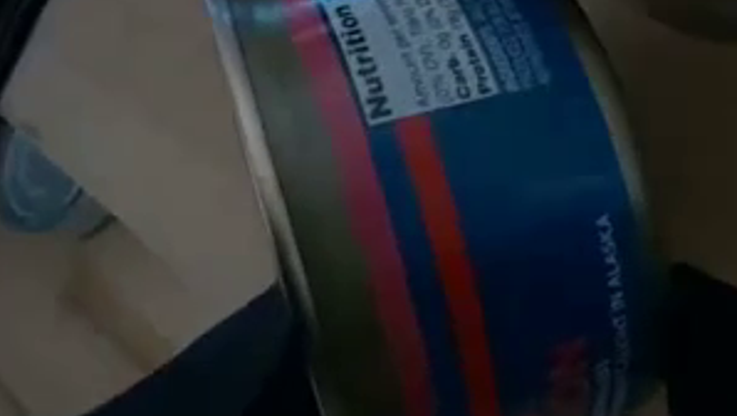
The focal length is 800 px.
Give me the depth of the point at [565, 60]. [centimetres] 9
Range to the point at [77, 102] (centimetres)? 26
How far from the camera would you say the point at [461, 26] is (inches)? 3
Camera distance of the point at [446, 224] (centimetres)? 8
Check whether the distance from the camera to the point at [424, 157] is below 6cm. no
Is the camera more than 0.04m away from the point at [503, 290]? yes
